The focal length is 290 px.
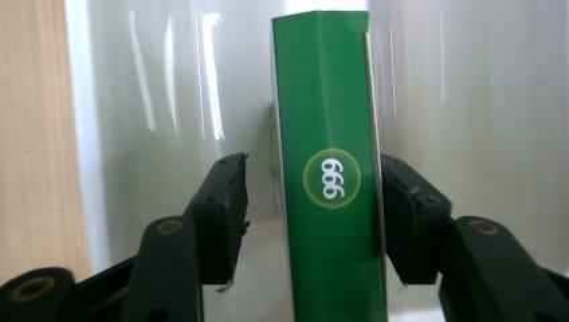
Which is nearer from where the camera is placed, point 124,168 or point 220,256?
point 220,256

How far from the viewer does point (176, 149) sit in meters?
0.219

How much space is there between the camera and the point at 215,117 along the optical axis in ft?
0.721

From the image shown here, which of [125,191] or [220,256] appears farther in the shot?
[125,191]

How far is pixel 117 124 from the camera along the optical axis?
0.702ft

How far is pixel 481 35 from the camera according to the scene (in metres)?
0.228

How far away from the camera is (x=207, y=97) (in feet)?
0.718

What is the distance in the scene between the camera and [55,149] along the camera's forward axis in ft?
0.707

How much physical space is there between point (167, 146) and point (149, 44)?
2.98 inches

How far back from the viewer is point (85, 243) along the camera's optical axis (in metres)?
0.219

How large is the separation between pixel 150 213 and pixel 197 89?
0.101 metres

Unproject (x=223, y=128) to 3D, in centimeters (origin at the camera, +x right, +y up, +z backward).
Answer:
(-4.6, 2.5, -22.1)

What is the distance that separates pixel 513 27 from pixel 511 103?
6.0cm

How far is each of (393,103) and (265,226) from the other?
0.452 feet

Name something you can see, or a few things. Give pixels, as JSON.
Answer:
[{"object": "green carton", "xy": [329, 201]}]

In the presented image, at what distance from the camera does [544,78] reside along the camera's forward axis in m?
0.224

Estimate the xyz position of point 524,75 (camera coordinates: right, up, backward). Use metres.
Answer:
(0.188, 0.067, -0.227)
